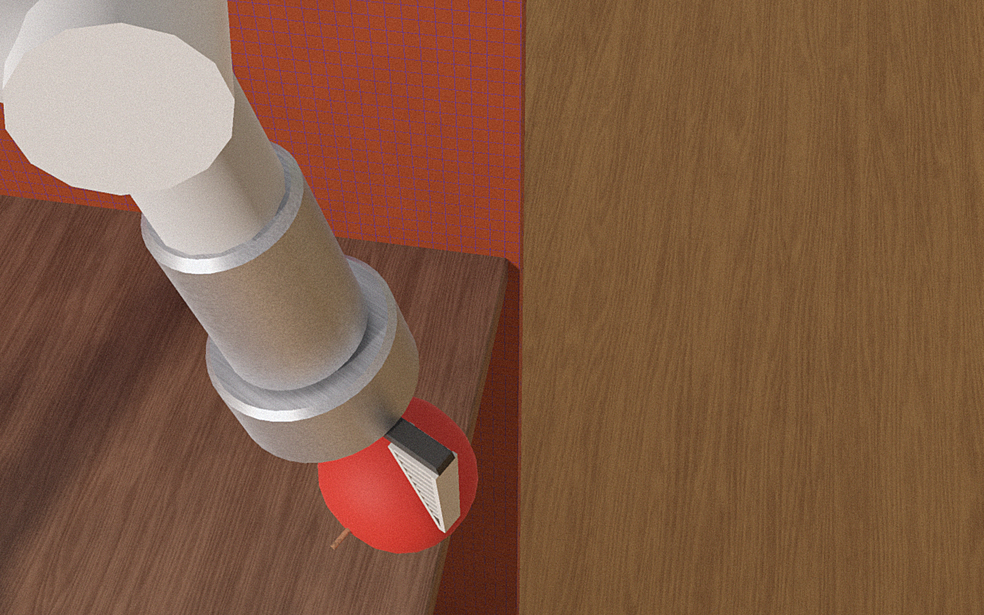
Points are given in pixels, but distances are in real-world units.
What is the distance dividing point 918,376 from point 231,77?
171.3 cm

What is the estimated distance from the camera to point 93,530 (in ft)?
3.234

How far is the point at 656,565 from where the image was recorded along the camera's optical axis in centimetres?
173.6

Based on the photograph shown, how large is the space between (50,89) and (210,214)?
71 millimetres

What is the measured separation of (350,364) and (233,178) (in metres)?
0.101

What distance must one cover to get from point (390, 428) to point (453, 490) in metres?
0.044

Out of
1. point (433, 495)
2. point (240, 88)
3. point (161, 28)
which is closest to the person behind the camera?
point (161, 28)

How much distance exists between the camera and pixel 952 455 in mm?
1838

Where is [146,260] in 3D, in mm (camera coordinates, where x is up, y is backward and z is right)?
(40, -1153, -291)

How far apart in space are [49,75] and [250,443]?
721 mm

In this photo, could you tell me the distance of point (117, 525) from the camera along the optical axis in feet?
3.241

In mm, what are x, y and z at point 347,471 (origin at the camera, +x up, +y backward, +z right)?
(-67, -558, -59)

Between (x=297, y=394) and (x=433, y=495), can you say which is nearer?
(x=297, y=394)

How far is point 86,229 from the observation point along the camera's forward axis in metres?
1.176

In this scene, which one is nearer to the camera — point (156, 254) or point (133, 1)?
point (133, 1)

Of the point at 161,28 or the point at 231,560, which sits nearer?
the point at 161,28

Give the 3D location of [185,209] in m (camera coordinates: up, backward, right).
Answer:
(0.028, -0.393, -0.088)

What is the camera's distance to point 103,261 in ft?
3.780

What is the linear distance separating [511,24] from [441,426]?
466mm

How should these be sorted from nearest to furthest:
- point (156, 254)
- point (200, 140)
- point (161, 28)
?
point (161, 28) → point (200, 140) → point (156, 254)

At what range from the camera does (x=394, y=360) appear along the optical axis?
480mm

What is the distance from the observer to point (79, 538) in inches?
38.63

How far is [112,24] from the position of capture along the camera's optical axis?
0.325m
